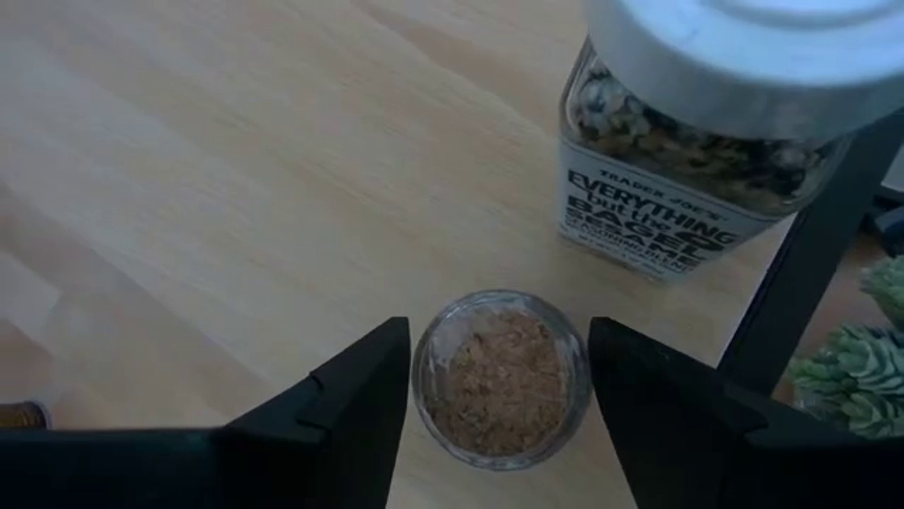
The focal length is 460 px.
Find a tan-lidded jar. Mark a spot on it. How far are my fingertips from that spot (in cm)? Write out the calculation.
Where the fingertips would meet: at (499, 334), depth ≈ 10.9 cm
Tan-lidded jar: at (503, 381), depth ≈ 9.3 cm
Ahead = object depth − fingertip depth = 9.3 − 10.9 = -1.6 cm
Right of the fingertips ≈ -0.1 cm
Down from the fingertips ≈ 0.7 cm
Distance = √(ahead² + right² + down²) = √((-1.6)² + (-0.1)² + 0.7²) = 1.7 cm
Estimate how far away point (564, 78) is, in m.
0.169
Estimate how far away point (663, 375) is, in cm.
7.4
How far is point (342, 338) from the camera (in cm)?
16.5
